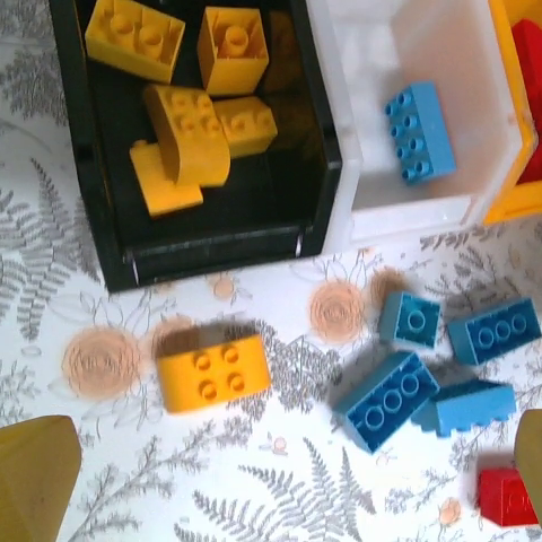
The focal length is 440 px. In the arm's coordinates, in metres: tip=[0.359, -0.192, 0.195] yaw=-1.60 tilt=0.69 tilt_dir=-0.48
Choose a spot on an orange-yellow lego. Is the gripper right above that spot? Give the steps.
Orange-yellow lego: pixel (228, 372)
Going straight down, the gripper lands at: (198, 380)
Offset right in the picture ≈ 0.017 m
Offset up in the picture ≈ 0.003 m
Picture right, in the arm's axes = (cos(yaw), sin(yaw)) = (cos(-1.60), sin(-1.60)) = (-0.029, -1.000)
Picture up, in the arm's axes = (-sin(yaw), cos(yaw)) = (1.000, -0.029)
Move = offset right × picture right + offset up × picture up = 0.017 × (-0.029, -1.000) + 0.003 × (1.000, -0.029) = (0.003, -0.017) m
New position = tip + move = (0.359, -0.192) + (0.003, -0.017) = (0.362, -0.209) m
Distance to move = √(0.003² + (-0.017)²) = 0.017 m
Lined up (within 0.02 m)? 0.017 < 0.02, so yes
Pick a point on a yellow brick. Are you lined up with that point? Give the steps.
Yellow brick: pixel (245, 117)
Going straight down, the gripper lands at: (198, 380)
Offset right in the picture ≈ 0.022 m
Offset up in the picture ≈ 0.149 m
Picture right, in the arm's axes = (cos(yaw), sin(yaw)) = (cos(-1.60), sin(-1.60)) = (-0.029, -1.000)
Picture up, in the arm's axes = (-sin(yaw), cos(yaw)) = (1.000, -0.029)
Move = offset right × picture right + offset up × picture up = 0.022 × (-0.029, -1.000) + 0.149 × (1.000, -0.029) = (0.148, -0.026) m
New position = tip + move = (0.359, -0.192) + (0.148, -0.026) = (0.507, -0.218) m
Distance to move = √(0.148² + (-0.026)²) = 0.150 m
Lined up (within 0.02 m)? 0.150 ≥ 0.02, so no
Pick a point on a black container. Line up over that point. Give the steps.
Black container: pixel (263, 209)
Going straight down, the gripper lands at: (198, 380)
Offset right in the picture ≈ 0.041 m
Offset up in the picture ≈ 0.104 m
Picture right, in the arm's axes = (cos(yaw), sin(yaw)) = (cos(-1.60), sin(-1.60)) = (-0.029, -1.000)
Picture up, in the arm's axes = (-sin(yaw), cos(yaw)) = (1.000, -0.029)
Move = offset right × picture right + offset up × picture up = 0.041 × (-0.029, -1.000) + 0.104 × (1.000, -0.029) = (0.103, -0.044) m
New position = tip + move = (0.359, -0.192) + (0.103, -0.044) = (0.462, -0.236) m
Distance to move = √(0.103² + (-0.044)²) = 0.112 m
Lined up to begin with (within 0.02 m)? 0.112 ≥ 0.02, so no
